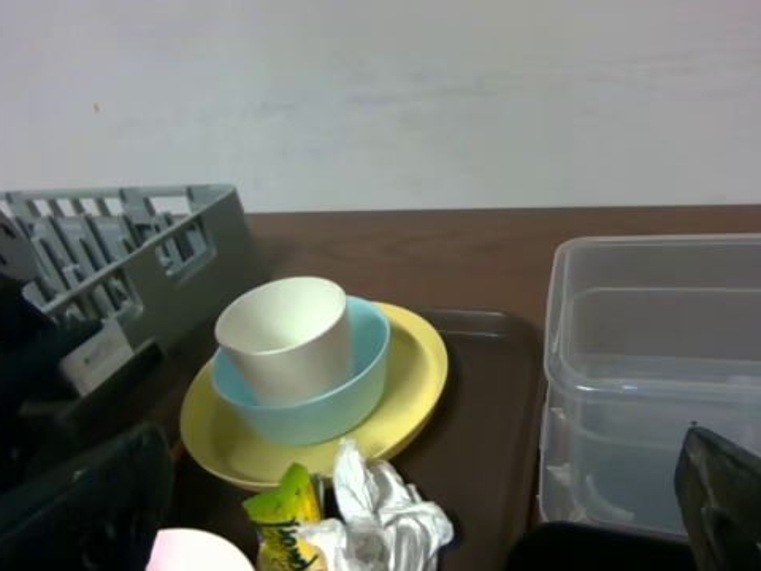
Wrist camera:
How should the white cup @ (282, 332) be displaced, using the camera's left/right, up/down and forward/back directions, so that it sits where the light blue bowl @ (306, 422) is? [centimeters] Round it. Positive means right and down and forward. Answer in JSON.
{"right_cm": 2, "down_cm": 5, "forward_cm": -2}

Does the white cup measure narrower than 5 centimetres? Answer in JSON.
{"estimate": false}

